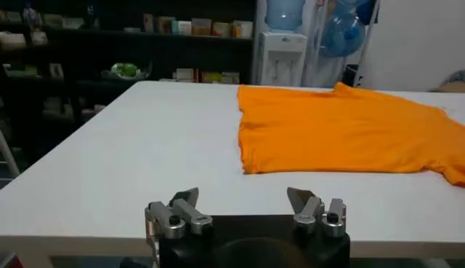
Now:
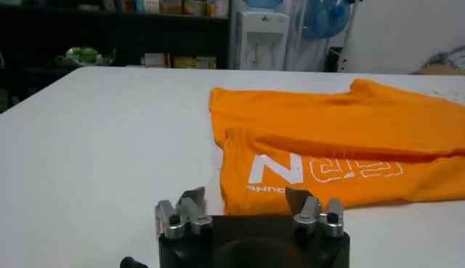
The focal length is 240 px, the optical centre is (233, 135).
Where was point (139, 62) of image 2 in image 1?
[171, 76]
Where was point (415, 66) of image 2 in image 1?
[434, 84]
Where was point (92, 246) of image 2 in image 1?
[172, 183]
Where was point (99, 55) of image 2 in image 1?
[138, 70]
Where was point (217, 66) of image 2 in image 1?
[240, 81]
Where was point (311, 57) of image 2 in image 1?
[329, 74]
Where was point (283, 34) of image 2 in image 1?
[302, 53]
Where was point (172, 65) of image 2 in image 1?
[200, 79]
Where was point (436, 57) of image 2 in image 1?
[456, 75]
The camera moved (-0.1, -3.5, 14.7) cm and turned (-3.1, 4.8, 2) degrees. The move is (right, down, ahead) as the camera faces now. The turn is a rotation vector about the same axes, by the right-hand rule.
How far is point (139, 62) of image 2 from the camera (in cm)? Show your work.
Match in image 1: (171, 76)
Lens distortion: small
Without the rotation = (171, 76) rotated by (3.1, -4.8, -2) degrees = (146, 63)
Disparity in x = 146 - 139 = 7 px, too small to triangulate
Estimated depth ~ 182.2 cm
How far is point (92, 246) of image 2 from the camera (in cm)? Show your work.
Match in image 1: (172, 183)
Lens distortion: small
Without the rotation = (172, 183) rotated by (3.1, -4.8, -2) degrees = (152, 173)
Disparity in y = 173 - 246 = -73 px
Pixels from centre = 173 - 135 = 38 px
Depth = (focal length * move down - pixels from centre * move ahead) / disparity = (240 * (-3.5) - 38 * 14.7) / (-73) = (-840 - 558.6) / (-73) = -1398.6 / (-73) = 19.2 cm
